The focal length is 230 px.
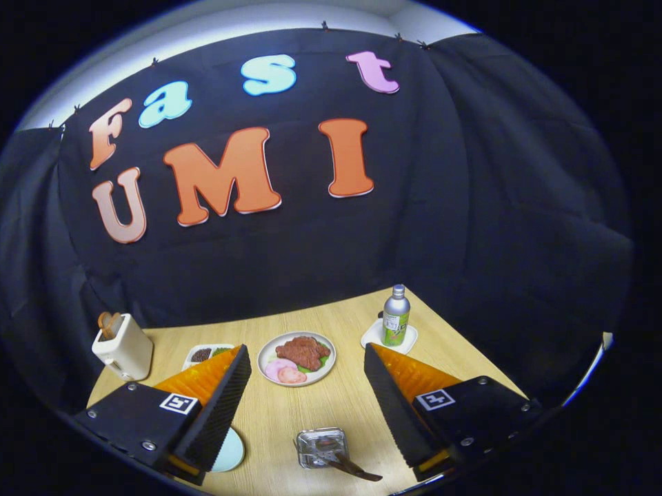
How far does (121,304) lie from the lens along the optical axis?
2.223ft

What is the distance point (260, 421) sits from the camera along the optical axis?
12.23 inches

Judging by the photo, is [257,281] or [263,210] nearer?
[263,210]

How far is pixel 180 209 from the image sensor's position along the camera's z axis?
2.075 feet

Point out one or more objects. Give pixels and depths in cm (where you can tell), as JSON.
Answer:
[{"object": "dark utensil", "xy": [353, 471]}, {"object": "wooden table", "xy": [279, 420], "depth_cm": 31.6}]

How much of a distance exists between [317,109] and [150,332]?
3.762ft

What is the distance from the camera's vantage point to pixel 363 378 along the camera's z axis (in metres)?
0.424

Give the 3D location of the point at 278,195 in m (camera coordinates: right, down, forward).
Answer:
(-0.167, -0.200, 0.708)

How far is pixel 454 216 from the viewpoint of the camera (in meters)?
0.850

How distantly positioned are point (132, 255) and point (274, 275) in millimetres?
600

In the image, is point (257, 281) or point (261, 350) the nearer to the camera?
point (261, 350)

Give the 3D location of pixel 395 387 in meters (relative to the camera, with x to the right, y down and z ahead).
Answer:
(0.033, 0.075, 0.085)

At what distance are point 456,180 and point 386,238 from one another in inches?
16.67

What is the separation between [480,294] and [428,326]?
0.476 metres

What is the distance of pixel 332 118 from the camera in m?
0.670

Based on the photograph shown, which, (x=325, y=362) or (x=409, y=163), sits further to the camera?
(x=409, y=163)

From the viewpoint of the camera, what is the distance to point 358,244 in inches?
32.65

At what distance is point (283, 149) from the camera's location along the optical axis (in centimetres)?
66.4
